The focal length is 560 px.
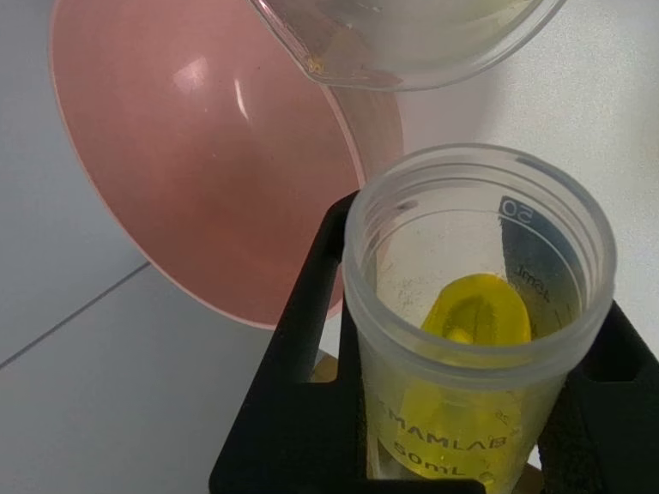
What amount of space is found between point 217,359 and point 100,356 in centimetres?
16.9

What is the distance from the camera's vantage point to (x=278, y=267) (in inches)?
10.31

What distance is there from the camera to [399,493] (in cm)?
6.2

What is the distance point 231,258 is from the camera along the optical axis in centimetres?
26.8

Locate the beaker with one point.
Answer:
(405, 14)

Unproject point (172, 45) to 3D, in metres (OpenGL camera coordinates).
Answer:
(-0.067, 0.088, -0.246)

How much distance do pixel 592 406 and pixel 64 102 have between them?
9.07 inches

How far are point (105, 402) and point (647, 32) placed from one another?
17.46 inches

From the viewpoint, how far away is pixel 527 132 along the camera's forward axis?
0.22 m

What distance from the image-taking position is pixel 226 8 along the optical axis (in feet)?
0.76

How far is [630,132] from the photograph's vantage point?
19.3 cm

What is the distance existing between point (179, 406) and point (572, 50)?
19.38 inches

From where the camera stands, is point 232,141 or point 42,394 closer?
point 232,141

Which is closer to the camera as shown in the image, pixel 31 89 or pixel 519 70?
pixel 519 70

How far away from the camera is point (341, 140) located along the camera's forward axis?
258 mm

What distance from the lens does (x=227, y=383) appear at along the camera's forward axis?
0.63 metres

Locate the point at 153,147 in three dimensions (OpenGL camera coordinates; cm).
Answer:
(-8.1, 4.6, -26.6)

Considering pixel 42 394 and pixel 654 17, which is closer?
pixel 654 17
